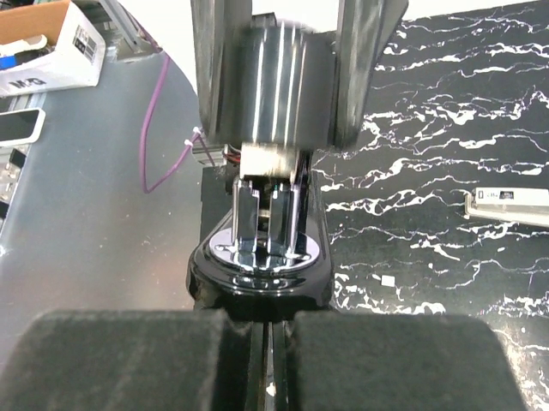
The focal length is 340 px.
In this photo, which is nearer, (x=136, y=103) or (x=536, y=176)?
(x=536, y=176)

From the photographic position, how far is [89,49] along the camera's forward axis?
693 millimetres

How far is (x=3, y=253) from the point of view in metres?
0.586

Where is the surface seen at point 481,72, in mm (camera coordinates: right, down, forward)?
(351, -232, 564)

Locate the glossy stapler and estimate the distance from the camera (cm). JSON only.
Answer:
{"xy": [257, 265], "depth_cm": 8.1}

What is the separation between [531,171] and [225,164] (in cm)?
46.7

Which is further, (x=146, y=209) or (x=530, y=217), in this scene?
(x=146, y=209)

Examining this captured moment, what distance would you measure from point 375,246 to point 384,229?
0.030 meters

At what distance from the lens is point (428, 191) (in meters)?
0.497

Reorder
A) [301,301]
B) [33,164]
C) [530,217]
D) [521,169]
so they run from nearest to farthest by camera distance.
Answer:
[301,301], [530,217], [521,169], [33,164]

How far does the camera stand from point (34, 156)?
66.2 centimetres

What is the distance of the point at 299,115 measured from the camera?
7.0 cm

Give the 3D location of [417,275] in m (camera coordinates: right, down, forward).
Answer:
(0.193, 0.090, 0.453)

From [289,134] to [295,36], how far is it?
0.063ft

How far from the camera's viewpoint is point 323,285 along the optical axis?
8.3 cm

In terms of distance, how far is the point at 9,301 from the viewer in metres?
0.546

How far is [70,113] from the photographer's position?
0.692 m

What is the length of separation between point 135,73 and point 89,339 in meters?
0.788
